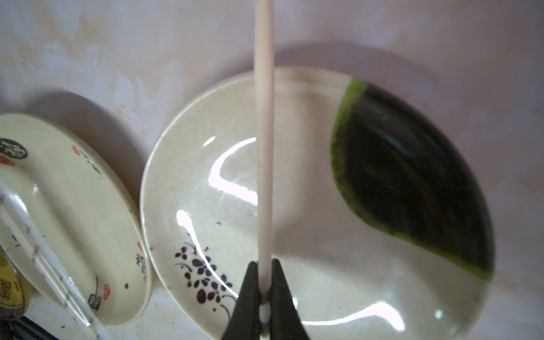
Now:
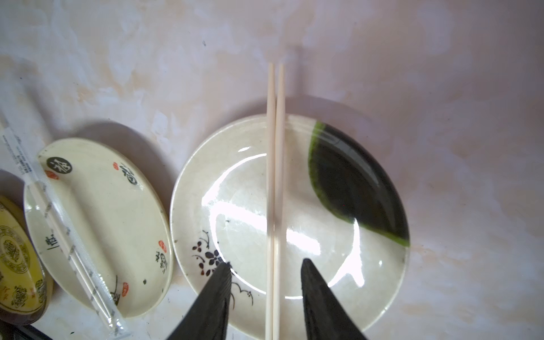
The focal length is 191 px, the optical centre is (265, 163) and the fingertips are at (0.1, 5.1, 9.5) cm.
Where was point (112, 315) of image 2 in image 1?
[90, 322]
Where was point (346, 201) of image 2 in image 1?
[387, 204]
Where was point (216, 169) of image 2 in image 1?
[198, 156]
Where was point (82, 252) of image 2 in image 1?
[47, 254]
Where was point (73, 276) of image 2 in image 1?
[42, 279]
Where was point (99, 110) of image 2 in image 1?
[48, 76]
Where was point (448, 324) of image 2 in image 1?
out of view
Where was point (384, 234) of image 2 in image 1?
[446, 256]
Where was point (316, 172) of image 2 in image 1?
[343, 161]
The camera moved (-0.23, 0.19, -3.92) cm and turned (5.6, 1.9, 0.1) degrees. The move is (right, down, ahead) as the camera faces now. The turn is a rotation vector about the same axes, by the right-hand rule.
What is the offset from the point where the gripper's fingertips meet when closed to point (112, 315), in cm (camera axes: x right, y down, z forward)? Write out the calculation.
In image 1: (90, 322)
Lens distortion: small
With the camera's turn undone = (90, 322) rotated by (-5.6, -1.9, -0.1) degrees = (60, 363)
Disparity in x = 60 - 112 = -52 px
Pixels from centre = 60 - 265 = -205 px
Depth = (focal length * move right - pixels from centre * move ahead) / disparity = (191 * (-0.23) - (-205) * (-3.92)) / (-52) = (-43.93 - 803.6) / (-52) = -847.53 / (-52) = 16.3 cm
Right of the camera ~ -13.1 cm
Down from the camera ~ 12.1 cm
Offset = (right, down, depth) - fingertips = (-13.1, 12.1, 16.3) - (0.1, 5.1, 9.5) = (-13.2, 7.0, 6.8) cm
Between the fingers? no
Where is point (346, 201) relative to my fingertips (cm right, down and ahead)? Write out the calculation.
In image 1: (387, 204)
Lens distortion: small
With the camera's turn undone = (387, 204) rotated by (-5.6, -1.9, -0.1) degrees = (381, 223)
Disparity in x = 381 - 346 = 35 px
Pixels from centre = 381 - 265 = 116 px
Depth = (focal length * move right - pixels from centre * move ahead) / disparity = (191 * (-0.23) - 116 * (-3.92)) / 35 = (-43.93 - (-454.72)) / 35 = 410.79 / 35 = 11.7 cm
Right of the camera = (x - centre x) * depth / focal length = (346 - 265) * 11.7 / 191 = 5.0 cm
Down from the camera = (y - centre y) * depth / focal length = (201 - 163) * 11.7 / 191 = 2.3 cm
Offset = (right, down, depth) - fingertips = (5.0, 2.3, 11.7) - (0.1, 5.1, 9.5) = (4.9, -2.8, 2.2) cm
Between the fingers? no
